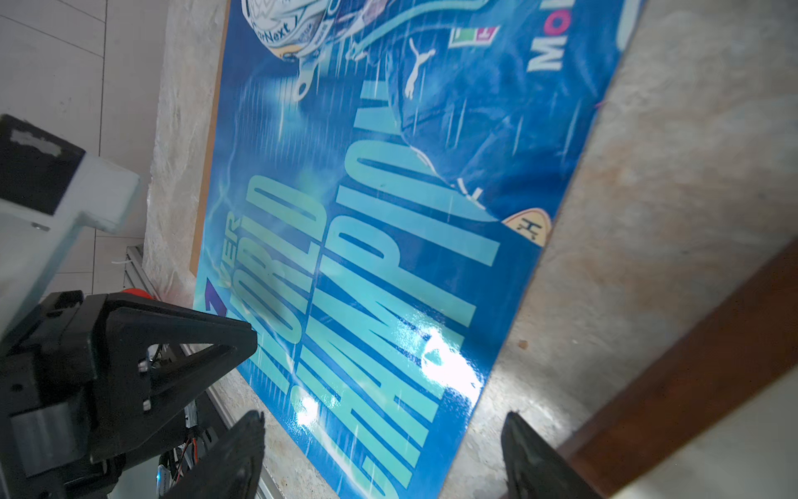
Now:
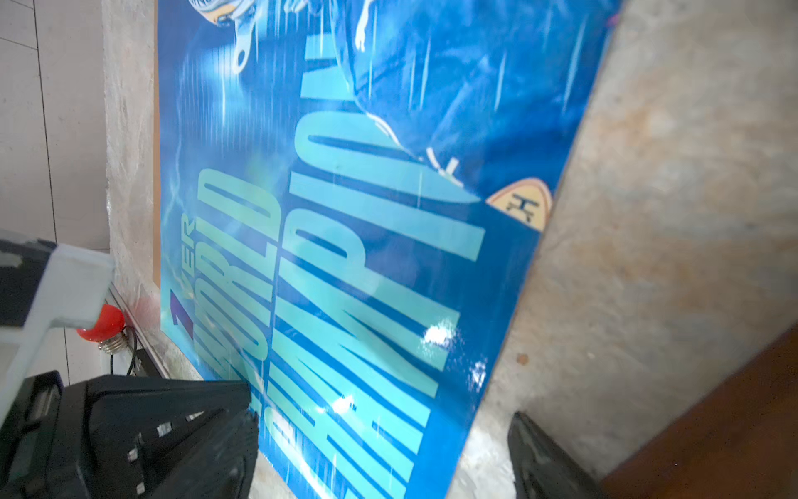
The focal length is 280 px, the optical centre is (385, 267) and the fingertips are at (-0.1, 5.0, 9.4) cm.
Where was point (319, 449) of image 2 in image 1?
[342, 422]
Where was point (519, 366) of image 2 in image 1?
[520, 350]
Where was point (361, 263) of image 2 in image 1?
[396, 263]
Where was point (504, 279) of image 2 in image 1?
[512, 281]
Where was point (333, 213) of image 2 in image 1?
[374, 222]
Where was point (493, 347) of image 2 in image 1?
[500, 334]
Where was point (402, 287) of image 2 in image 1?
[430, 285]
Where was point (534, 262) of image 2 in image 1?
[535, 270]
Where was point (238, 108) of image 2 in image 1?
[295, 128]
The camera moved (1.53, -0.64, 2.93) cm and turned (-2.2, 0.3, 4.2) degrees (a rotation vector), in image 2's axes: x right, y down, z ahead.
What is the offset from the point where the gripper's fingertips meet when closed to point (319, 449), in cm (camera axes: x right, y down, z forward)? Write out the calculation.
Match in image 1: (342, 422)
Lens distortion: small
Without the rotation = (342, 422) rotated by (2.2, -0.3, -4.2) degrees = (352, 411)
Parallax in y = 411 − 449 = -38 px
Pixels from centre = 411 − 267 = 144 px
Depth = (focal length × move down − pixels from centre × move ahead) ÷ parallax = (280 × (-0.64) − 144 × 2.93) ÷ (-38) = (-179.2 − 421.92) ÷ (-38) = -601.12 ÷ (-38) = 15.8 cm
Right of the camera ≈ -3.7 cm
Down from the camera ≈ 9.6 cm
Offset = (right, down, depth) − fingertips = (-3.7, 9.6, 15.8) − (-0.1, 5.0, 9.4) = (-3.6, 4.6, 6.4) cm
Would the fingertips close on that exact spot? no
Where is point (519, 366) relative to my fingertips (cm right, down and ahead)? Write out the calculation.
Match in image 1: (520, 350)
Lens distortion: small
Without the rotation = (520, 350) rotated by (2.2, -0.3, -4.2) degrees = (522, 328)
Parallax in y = 328 − 366 = -38 px
Pixels from centre = 328 − 267 = 61 px
Depth = (focal length × move down − pixels from centre × move ahead) ÷ parallax = (280 × (-0.64) − 61 × 2.93) ÷ (-38) = (-179.2 − 178.73) ÷ (-38) = -357.93 ÷ (-38) = 9.4 cm
Right of the camera ≈ 4.5 cm
Down from the camera ≈ 3.1 cm
Offset = (right, down, depth) − fingertips = (4.5, 3.1, 9.4) − (-0.1, 5.0, 9.4) = (4.6, -1.9, 0.0) cm
Would the fingertips close on that exact spot? maybe
